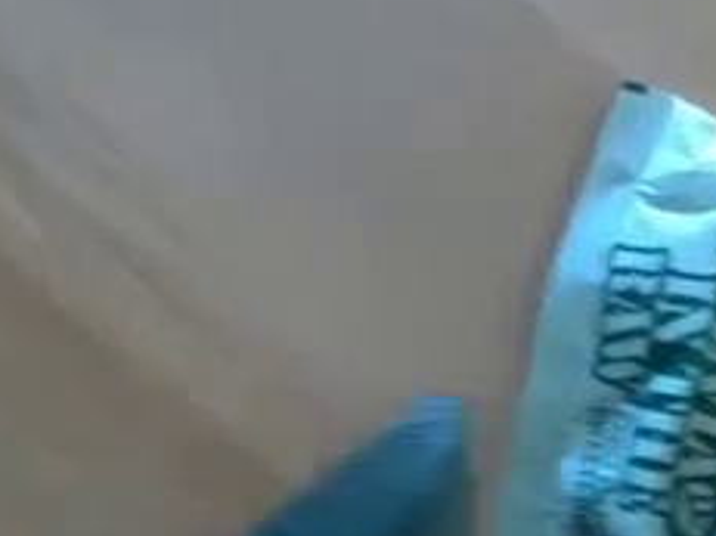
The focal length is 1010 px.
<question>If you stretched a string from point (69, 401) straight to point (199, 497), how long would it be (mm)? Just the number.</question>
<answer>15</answer>
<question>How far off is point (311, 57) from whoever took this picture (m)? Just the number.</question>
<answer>0.097</answer>
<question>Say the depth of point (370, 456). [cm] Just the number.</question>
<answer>9.1</answer>
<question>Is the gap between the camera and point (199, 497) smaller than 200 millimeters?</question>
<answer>Yes.</answer>
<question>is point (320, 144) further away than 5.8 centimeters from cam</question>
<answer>Yes.</answer>
